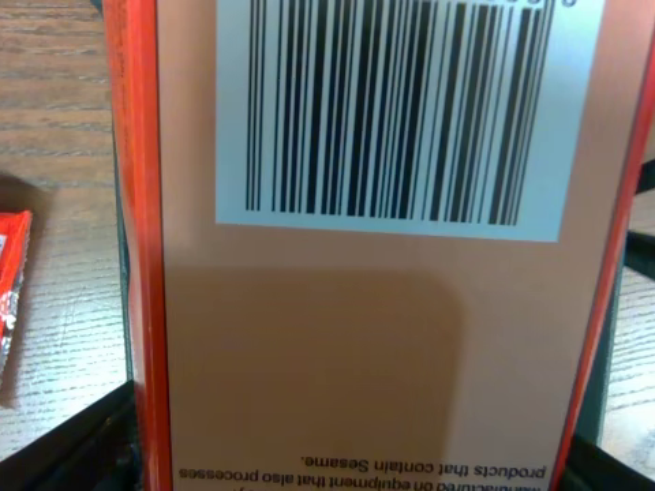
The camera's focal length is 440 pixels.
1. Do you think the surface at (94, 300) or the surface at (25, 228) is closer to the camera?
The surface at (25, 228).
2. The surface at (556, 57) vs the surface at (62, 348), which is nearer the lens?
The surface at (556, 57).
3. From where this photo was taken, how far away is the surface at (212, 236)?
5.0 centimeters.
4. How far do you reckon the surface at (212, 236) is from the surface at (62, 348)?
20.7 centimeters.
